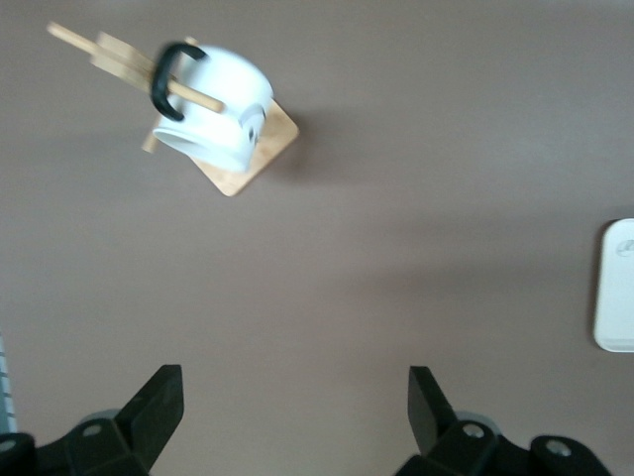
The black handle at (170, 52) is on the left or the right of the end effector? left
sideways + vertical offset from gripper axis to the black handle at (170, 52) left: 10.5 centimetres, up: 19.7 centimetres
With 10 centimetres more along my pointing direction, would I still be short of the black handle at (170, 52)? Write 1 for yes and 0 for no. 1
